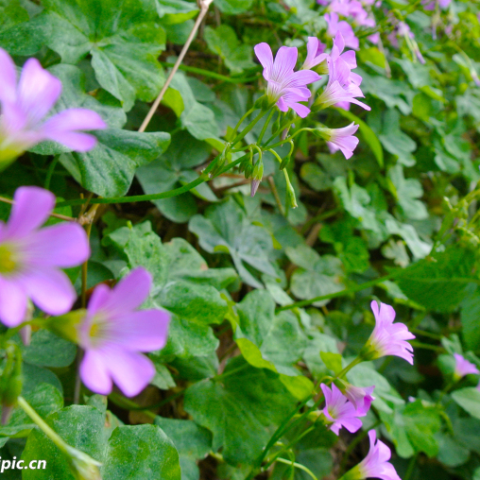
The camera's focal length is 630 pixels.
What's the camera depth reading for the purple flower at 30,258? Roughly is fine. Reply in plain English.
Relative to the camera, the purple flower at 30,258 sits at a depth of 0.11 metres.
